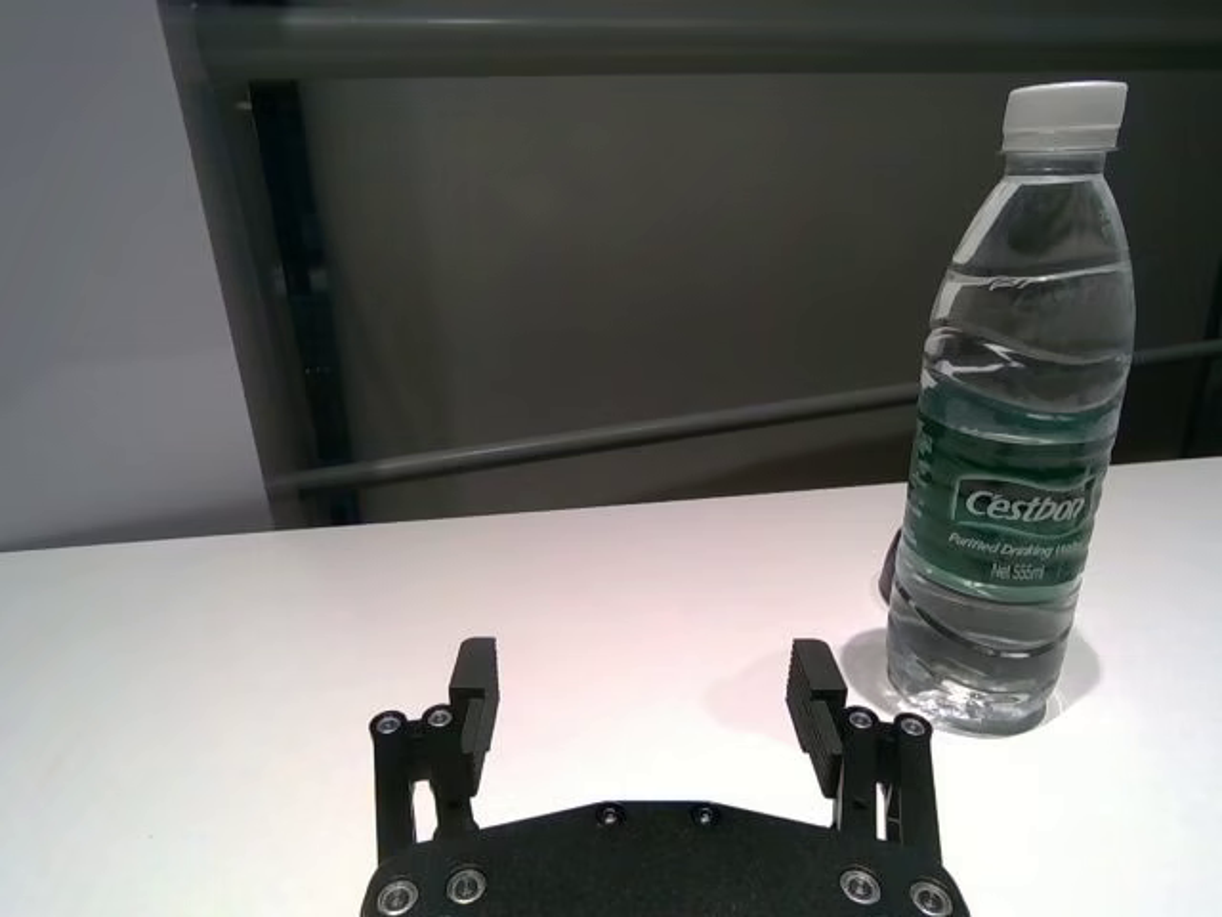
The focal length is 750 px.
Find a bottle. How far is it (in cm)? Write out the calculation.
Position in the image: (1012, 438)
Opposite edges: (952, 731), (1081, 83)
Size in pixels = sqrt((1081 - 952)**2 + (731 - 83)**2) = 661 px
Real size ~ 22.2 cm
Depth = focal length * real size / size in pixels = 750 * 22.2 / 661 = 25.2 cm
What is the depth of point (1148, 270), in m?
1.09
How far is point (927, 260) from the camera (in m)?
1.00
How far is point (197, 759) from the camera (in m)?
0.29
